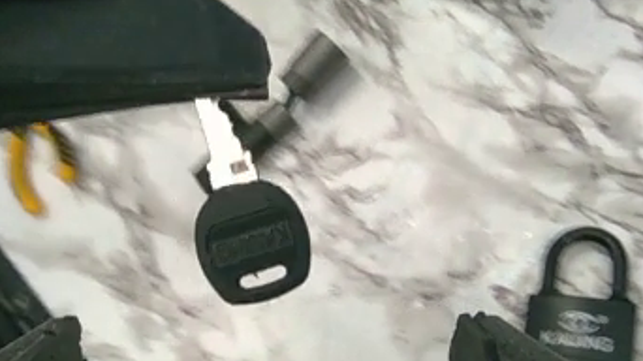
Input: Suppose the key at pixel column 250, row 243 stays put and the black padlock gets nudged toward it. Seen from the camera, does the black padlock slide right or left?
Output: left
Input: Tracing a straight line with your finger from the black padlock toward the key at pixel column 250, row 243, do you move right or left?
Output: left
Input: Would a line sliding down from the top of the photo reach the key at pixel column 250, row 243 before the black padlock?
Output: yes
